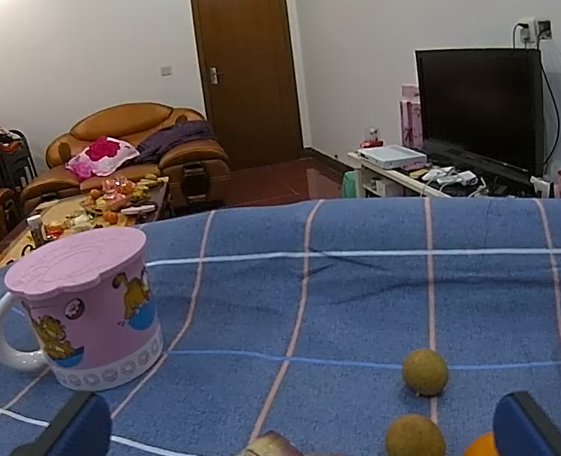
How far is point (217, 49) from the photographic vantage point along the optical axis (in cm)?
402.1

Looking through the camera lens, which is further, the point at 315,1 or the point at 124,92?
the point at 124,92

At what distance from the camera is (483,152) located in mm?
1677

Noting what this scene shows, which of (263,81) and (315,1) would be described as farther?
(263,81)

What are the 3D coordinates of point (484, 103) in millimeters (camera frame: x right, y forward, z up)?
(769, 1602, 489)

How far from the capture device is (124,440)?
0.223m

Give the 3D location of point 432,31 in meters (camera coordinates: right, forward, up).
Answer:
(0.748, 2.095, 1.003)

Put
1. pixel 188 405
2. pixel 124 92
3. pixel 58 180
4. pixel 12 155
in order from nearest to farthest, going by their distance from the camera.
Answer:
pixel 188 405, pixel 58 180, pixel 12 155, pixel 124 92

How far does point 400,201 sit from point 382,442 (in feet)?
0.664

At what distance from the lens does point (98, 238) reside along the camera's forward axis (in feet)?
1.010

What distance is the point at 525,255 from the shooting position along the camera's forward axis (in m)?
0.291

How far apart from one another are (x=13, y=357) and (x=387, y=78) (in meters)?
2.724

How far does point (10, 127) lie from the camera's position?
3699 millimetres

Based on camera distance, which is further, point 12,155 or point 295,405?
point 12,155

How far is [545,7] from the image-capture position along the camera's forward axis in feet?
4.350

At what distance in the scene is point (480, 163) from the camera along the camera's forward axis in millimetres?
1674

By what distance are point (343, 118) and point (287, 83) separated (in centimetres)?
101.9

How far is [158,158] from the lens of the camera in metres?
3.323

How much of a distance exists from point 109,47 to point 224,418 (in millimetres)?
4225

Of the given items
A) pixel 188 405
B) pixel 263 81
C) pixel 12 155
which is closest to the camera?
pixel 188 405

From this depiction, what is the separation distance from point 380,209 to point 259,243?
0.098 metres

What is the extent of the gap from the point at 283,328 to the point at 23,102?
4.299m

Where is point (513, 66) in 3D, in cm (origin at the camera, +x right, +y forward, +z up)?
(79.6, 139.0, 57.4)
